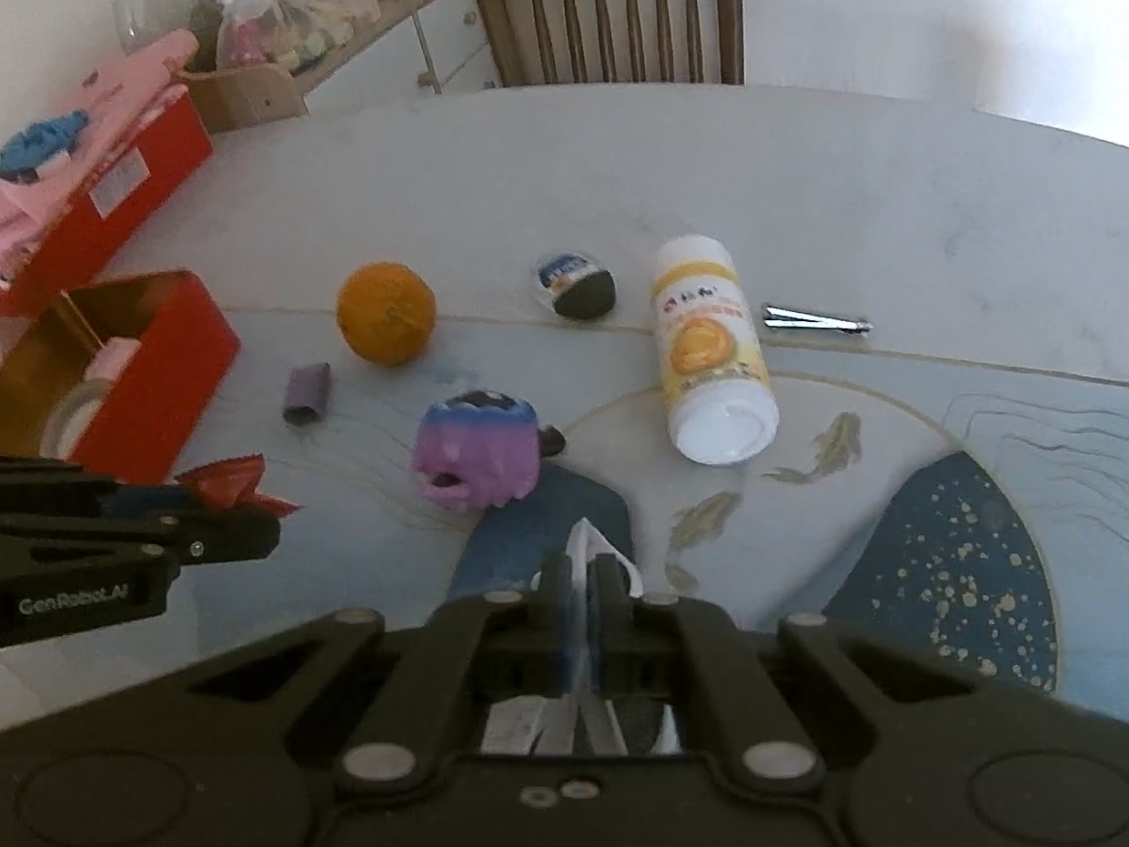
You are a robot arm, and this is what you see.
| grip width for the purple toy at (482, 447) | 52 mm. |
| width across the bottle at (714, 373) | 42 mm. |
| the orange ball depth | 325 mm. |
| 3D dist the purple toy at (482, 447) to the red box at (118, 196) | 570 mm. |
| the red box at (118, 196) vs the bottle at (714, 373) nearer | The bottle. |
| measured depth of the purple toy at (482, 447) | 257 mm. |
